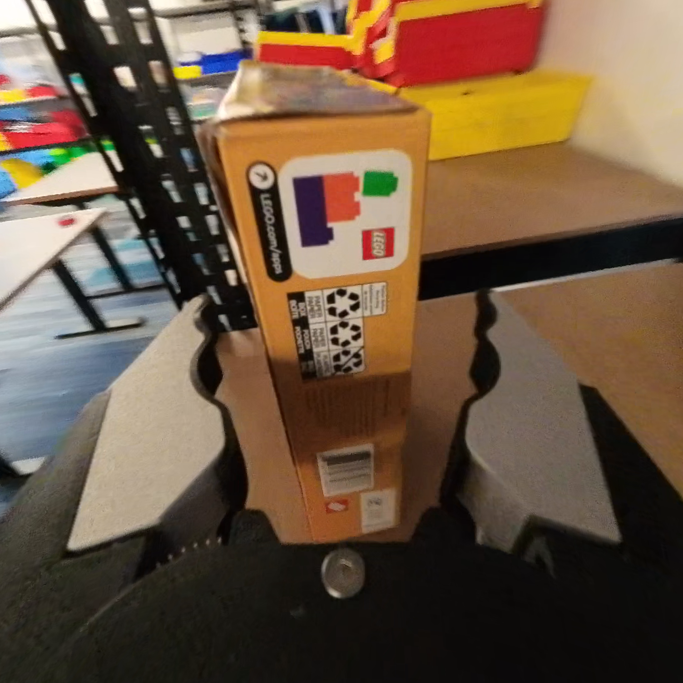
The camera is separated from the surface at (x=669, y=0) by 17.3 inches.
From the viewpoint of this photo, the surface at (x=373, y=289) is 3.9 inches away.
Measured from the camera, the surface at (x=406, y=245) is 3.6 inches away.
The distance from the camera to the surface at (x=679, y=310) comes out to 11.4 inches.
